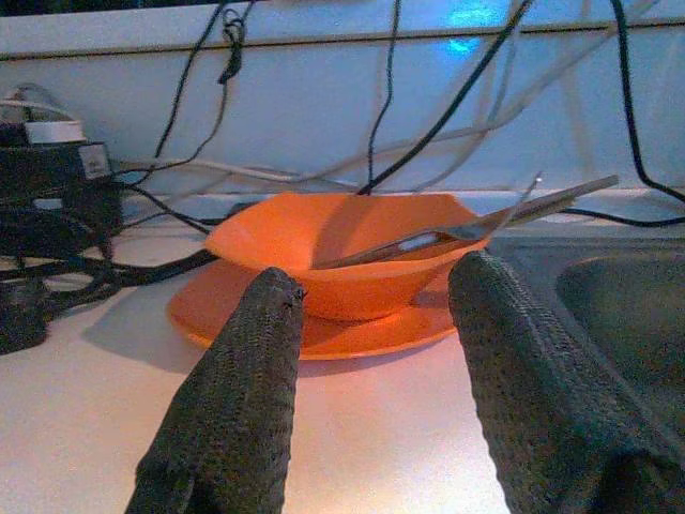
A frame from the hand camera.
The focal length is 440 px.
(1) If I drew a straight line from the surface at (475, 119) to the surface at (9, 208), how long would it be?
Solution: 45.9 cm
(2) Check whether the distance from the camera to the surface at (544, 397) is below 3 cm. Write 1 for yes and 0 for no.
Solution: 0
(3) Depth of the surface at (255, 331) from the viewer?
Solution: 7.6 cm
